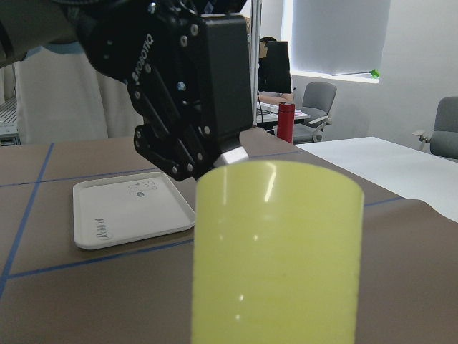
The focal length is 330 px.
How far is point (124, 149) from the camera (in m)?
1.118
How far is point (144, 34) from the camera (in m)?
0.237
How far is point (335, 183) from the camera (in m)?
0.140
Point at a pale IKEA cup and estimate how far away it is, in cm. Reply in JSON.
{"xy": [277, 250], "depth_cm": 12.9}
